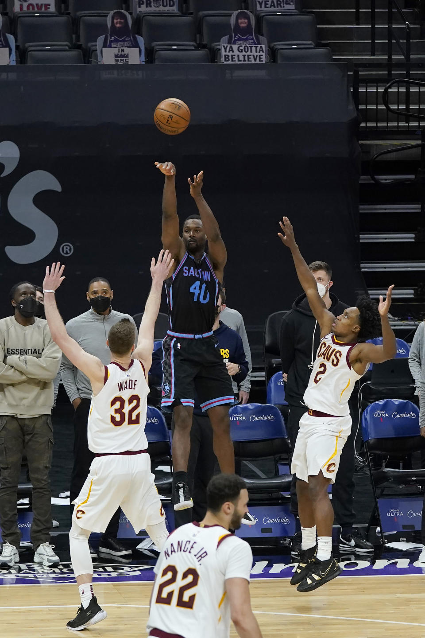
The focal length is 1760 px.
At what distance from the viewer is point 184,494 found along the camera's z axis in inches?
470

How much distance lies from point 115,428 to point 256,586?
2.38 m

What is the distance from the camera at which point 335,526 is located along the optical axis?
14766 millimetres

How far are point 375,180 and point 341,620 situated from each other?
14120 mm

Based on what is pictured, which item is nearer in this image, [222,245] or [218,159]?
[222,245]

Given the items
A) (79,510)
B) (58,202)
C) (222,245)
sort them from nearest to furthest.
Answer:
(79,510) → (222,245) → (58,202)

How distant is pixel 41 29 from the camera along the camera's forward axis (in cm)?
2491

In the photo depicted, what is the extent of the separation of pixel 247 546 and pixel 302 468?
5110 mm

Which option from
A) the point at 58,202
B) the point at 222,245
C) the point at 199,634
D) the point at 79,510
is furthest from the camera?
the point at 58,202

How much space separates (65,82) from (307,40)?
198 inches

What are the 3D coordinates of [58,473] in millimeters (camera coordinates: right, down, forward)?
(-1605, 1605, 18297)

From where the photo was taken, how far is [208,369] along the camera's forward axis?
42.9ft

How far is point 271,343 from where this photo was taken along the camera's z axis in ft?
62.5

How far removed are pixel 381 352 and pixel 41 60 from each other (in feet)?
38.9

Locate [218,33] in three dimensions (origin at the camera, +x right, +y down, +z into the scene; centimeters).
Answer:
(9, -406, 2505)

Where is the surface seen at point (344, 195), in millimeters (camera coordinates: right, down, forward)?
(1665, -1564, 22234)

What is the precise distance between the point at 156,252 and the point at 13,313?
202 cm

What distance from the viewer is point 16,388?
44.7ft

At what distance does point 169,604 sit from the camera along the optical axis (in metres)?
7.27

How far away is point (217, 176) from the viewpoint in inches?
874

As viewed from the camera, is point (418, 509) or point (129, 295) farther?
point (129, 295)

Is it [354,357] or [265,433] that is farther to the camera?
[265,433]

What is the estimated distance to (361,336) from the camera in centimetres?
1234
